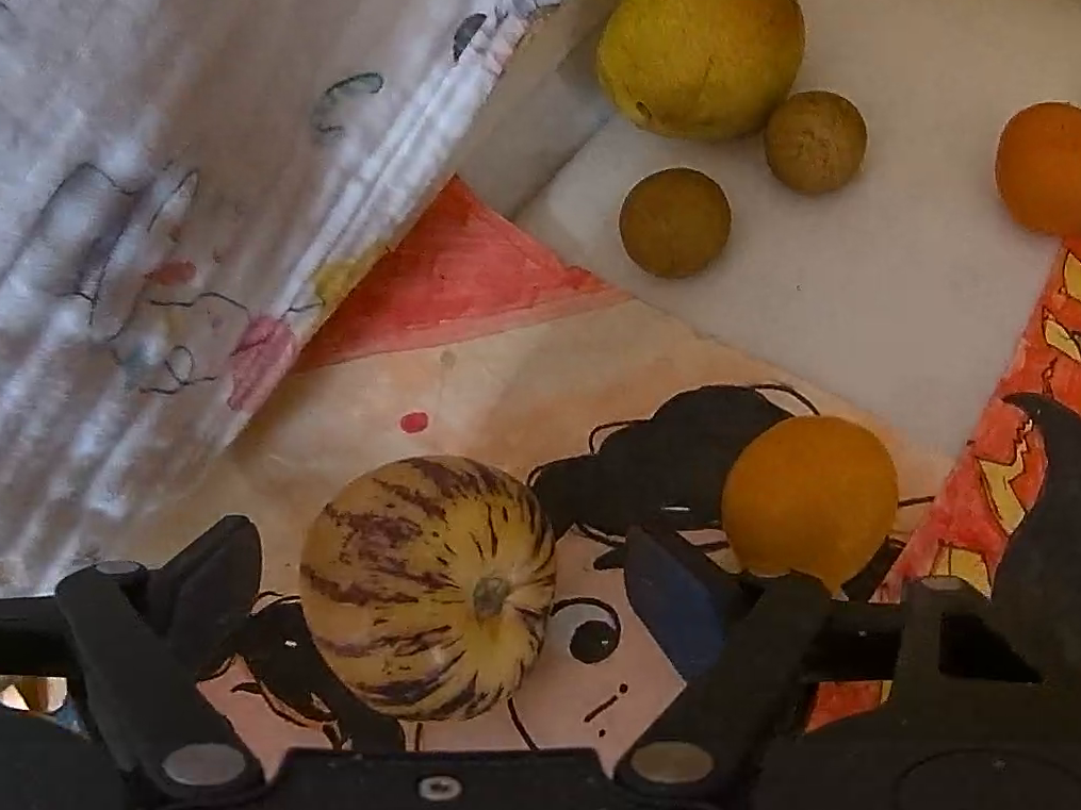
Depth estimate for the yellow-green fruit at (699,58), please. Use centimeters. 18.2 cm
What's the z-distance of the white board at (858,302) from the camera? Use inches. 6.6 in
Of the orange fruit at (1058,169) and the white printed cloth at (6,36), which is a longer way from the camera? the orange fruit
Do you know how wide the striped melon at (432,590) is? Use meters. 0.042 m
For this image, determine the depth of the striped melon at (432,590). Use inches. 4.7 in
